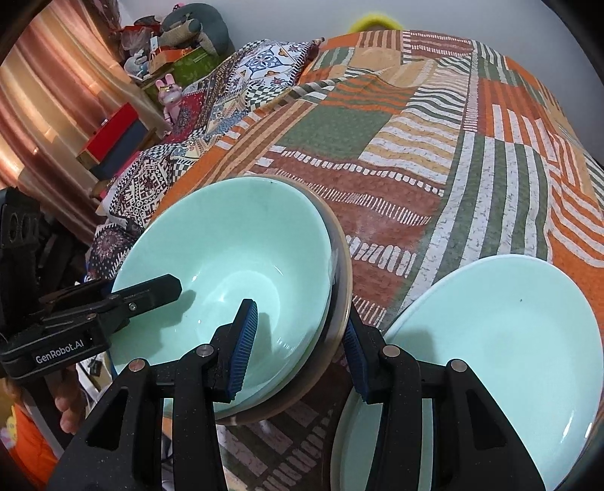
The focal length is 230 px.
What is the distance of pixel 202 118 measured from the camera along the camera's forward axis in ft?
1.96

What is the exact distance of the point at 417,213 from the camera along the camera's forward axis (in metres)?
0.15

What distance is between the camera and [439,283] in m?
0.10

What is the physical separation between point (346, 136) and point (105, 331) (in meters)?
0.26

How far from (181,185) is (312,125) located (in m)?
0.22

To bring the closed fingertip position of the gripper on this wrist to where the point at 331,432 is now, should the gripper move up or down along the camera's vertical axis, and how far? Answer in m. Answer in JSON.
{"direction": "down", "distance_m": 0.064}

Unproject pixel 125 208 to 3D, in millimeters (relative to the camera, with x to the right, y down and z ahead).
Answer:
(-465, -117, 505)

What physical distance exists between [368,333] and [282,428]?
0.271 feet

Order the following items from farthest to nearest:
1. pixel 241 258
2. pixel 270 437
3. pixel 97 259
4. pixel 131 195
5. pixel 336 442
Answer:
pixel 131 195, pixel 97 259, pixel 241 258, pixel 270 437, pixel 336 442

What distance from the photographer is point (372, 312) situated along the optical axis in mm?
132

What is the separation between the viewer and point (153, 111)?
3.682ft

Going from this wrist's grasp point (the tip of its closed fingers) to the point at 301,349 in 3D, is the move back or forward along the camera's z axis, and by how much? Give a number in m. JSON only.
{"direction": "back", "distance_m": 0.044}

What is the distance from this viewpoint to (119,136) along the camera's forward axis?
62.0cm

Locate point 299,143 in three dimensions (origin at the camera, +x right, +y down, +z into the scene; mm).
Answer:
(4, -121, 242)

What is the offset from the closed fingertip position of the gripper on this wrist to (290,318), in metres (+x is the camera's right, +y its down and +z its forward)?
(-0.004, 0.002, 0.003)

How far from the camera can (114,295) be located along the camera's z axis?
0.351 feet

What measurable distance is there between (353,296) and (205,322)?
106 mm

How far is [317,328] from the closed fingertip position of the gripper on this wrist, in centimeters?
4.2

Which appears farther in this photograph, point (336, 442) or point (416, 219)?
point (416, 219)

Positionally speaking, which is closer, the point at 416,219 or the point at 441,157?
the point at 416,219

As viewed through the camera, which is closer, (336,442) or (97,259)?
(336,442)

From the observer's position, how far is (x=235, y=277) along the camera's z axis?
165mm

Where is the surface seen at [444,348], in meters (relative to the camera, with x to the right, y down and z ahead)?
(0.076, 0.050, 0.094)

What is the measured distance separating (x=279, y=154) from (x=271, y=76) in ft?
1.35

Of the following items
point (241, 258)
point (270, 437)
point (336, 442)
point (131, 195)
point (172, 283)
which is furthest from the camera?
point (131, 195)

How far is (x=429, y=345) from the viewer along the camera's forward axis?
0.310 ft

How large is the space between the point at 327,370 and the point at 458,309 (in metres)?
0.08
